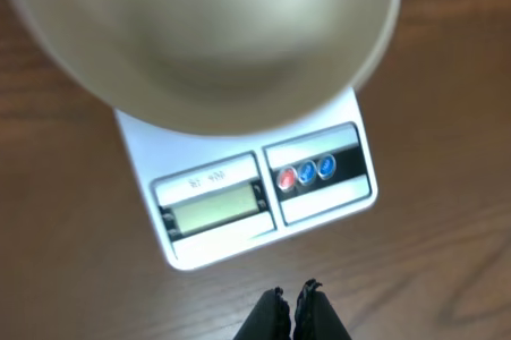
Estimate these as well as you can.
Along the camera's viewing axis, the display near (209,211) is 9 inches out.
The z-distance from the camera to the digital scale is 9 inches.
Physically, the display near (209,211) is about 2 inches in length.
